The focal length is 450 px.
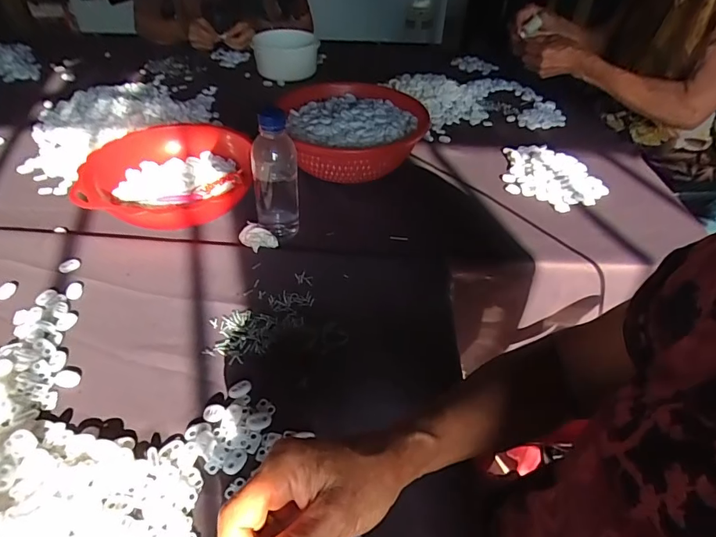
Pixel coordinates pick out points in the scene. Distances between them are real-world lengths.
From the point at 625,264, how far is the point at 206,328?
0.551 meters

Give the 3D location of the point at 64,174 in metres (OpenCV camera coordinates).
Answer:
(-0.480, -0.154, 0.731)

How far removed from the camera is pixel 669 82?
0.766 metres

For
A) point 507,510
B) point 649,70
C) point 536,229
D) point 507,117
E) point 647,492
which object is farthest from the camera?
point 507,117

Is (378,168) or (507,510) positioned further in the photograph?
(378,168)

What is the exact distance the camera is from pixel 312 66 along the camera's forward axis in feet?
3.445

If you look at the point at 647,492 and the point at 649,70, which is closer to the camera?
the point at 647,492

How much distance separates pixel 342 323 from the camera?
50.5 cm

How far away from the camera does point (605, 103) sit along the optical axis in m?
1.003

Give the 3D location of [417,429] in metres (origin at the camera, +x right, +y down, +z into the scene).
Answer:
(0.038, 0.104, 0.289)

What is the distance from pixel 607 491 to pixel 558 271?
439mm

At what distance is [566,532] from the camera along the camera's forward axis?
0.243m

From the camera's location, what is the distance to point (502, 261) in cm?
61.3

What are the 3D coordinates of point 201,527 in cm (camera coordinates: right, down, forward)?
(-12.1, 20.0, 34.5)

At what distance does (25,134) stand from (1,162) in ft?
0.290

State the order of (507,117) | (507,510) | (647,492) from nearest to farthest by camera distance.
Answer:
1. (647,492)
2. (507,510)
3. (507,117)

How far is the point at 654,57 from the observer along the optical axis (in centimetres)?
81.2

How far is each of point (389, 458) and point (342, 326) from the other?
24.4 centimetres

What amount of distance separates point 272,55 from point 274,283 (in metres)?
0.711

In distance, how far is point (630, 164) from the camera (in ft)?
2.719

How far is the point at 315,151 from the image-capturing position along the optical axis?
25.68 inches

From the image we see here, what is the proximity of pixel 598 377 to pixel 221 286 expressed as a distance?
1.325 ft

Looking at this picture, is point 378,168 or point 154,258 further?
point 378,168
